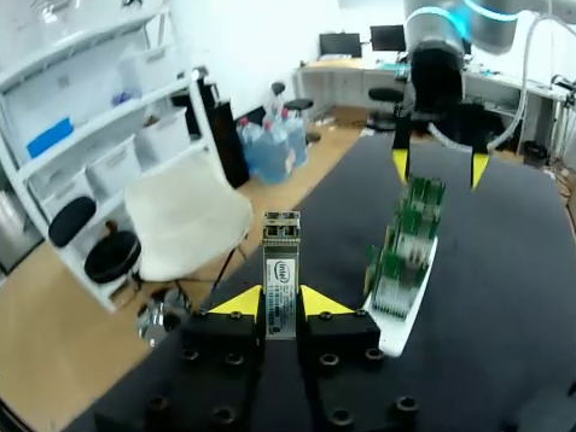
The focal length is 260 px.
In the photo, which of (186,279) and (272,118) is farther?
(272,118)

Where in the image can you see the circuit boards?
(403, 247)

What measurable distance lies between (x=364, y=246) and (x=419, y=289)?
198mm

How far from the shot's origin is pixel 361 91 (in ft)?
9.733

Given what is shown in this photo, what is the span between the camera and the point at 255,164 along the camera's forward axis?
6.844ft

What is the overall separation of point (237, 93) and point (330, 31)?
1734 mm

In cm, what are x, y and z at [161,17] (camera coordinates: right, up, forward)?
(-78.2, 120.6, 105.8)

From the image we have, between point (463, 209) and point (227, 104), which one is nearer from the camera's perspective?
point (463, 209)

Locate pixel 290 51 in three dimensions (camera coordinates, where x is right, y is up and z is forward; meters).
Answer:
(0.041, 1.875, 2.466)

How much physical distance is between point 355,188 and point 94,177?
123.4 cm

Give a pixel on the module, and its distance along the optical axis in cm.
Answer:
(280,266), 11.1 cm

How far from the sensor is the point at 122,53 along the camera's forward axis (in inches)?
46.70

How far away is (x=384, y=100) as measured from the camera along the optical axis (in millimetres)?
1945

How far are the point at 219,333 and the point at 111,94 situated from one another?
1849mm

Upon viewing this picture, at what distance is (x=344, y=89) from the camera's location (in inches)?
122.42

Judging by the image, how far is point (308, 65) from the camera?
8.372 feet

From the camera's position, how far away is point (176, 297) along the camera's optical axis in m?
1.265

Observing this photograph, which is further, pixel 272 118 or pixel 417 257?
pixel 272 118

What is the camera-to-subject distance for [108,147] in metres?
1.197
